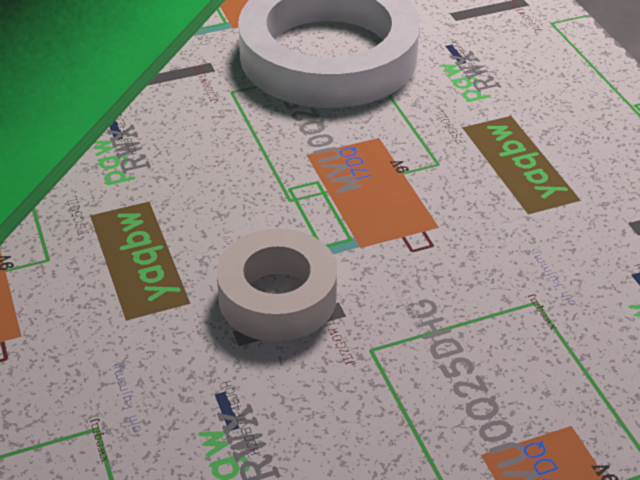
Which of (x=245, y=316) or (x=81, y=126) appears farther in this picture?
(x=81, y=126)

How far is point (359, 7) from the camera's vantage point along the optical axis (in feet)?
2.326

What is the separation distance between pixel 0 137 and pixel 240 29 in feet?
0.511

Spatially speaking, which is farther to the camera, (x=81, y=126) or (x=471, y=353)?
(x=81, y=126)

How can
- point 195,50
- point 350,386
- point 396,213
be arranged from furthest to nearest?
point 195,50, point 396,213, point 350,386

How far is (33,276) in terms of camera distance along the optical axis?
554mm

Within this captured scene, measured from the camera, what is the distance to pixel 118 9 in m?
0.710

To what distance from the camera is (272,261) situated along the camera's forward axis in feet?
1.803

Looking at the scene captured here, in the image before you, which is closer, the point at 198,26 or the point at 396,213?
the point at 396,213

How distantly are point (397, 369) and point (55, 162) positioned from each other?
0.727ft

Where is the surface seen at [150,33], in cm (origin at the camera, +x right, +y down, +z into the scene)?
(-10.4, -12.7, 69.1)

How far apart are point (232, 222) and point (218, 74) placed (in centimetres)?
13.3

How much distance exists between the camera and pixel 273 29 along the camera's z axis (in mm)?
701

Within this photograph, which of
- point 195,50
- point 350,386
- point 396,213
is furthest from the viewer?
point 195,50

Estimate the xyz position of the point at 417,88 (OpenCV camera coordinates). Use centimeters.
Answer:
(5.8, -9.0, 67.0)

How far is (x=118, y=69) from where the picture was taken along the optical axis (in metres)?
0.663

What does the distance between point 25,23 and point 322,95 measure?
198 mm

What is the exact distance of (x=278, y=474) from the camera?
0.470 m

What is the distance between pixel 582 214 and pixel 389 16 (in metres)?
0.183

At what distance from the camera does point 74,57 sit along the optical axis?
0.671 meters

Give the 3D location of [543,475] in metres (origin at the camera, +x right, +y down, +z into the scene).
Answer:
(0.094, 0.099, 0.470)

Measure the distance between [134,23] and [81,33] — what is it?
3.3 centimetres

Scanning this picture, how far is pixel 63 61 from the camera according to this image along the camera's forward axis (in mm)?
668
